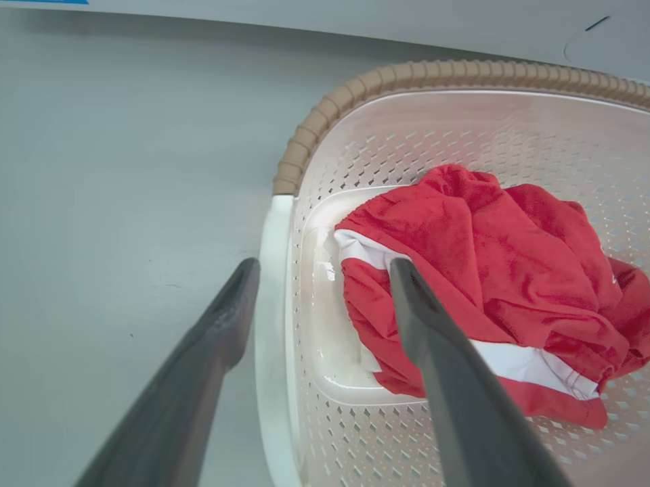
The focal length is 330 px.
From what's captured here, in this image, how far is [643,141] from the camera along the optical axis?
0.196 m

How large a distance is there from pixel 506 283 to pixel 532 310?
0.84 inches

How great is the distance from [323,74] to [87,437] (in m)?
0.339

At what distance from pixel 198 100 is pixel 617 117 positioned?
0.918 ft

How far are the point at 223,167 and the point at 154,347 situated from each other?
0.486 ft

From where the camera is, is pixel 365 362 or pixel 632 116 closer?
pixel 632 116

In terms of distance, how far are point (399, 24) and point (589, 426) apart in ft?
1.046

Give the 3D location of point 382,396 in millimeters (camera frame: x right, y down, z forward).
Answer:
(45, 119, 262)

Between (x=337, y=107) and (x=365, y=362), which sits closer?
(x=337, y=107)

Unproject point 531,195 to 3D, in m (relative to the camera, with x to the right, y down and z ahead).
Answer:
(0.142, -0.033, 0.225)

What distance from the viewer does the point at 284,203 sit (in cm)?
12.6

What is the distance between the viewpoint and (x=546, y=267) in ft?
0.664

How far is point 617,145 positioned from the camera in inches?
8.04

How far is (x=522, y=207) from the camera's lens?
22.6cm

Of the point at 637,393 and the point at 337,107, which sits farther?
the point at 637,393

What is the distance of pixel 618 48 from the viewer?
0.859 feet

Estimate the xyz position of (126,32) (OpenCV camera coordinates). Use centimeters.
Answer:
(-15.6, -16.6, 24.8)

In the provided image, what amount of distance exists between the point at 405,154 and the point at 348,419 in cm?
19.0

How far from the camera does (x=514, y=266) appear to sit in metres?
0.207

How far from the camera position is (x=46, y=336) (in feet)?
0.773

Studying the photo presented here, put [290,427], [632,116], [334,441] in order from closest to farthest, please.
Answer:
1. [290,427]
2. [632,116]
3. [334,441]

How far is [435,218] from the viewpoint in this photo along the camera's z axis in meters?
0.223

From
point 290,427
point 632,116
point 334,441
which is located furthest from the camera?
point 334,441
